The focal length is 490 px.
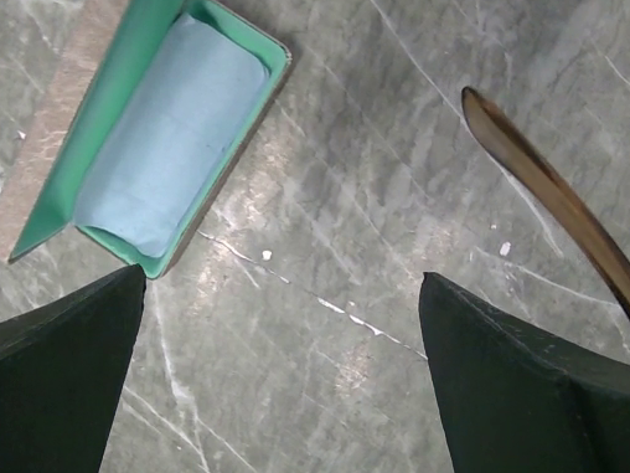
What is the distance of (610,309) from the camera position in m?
0.292

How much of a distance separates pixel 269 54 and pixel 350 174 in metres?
0.081

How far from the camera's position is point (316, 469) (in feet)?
1.133

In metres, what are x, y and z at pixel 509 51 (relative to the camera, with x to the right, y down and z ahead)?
(0.104, -0.099, 0.258)

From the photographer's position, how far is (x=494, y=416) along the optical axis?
0.305ft

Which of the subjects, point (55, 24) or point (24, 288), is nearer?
point (55, 24)

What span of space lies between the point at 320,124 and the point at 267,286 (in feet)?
0.349

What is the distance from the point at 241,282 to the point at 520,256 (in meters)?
0.170

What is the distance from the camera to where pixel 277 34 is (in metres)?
0.267

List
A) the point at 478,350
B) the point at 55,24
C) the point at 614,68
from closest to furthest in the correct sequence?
the point at 478,350 < the point at 614,68 < the point at 55,24

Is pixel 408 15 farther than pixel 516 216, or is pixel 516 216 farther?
pixel 516 216

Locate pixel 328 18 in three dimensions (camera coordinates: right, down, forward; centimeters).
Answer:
(0.7, -12.0, 26.2)

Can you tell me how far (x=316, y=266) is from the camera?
30.3 centimetres

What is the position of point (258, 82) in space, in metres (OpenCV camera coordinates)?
(-0.032, -0.086, 0.268)

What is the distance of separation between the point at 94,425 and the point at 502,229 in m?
0.240

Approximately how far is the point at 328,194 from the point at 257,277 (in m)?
0.070

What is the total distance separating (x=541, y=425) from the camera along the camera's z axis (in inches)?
2.98

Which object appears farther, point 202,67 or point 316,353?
point 316,353

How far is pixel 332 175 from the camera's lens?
0.286 m

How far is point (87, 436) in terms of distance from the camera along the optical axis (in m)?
0.111

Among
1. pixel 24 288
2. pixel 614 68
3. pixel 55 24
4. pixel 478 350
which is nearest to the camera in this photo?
pixel 478 350

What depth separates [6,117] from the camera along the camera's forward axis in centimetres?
29.6

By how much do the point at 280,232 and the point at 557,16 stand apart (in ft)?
0.628
